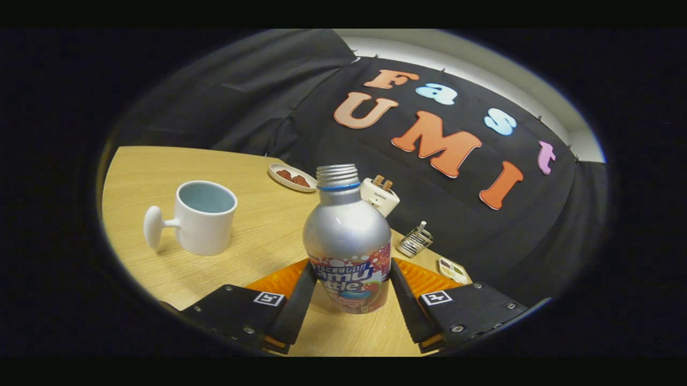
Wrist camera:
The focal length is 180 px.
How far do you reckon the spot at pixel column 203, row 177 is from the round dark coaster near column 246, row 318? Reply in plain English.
I can't find the round dark coaster in this picture.

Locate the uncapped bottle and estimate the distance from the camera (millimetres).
column 348, row 236, 104 millimetres

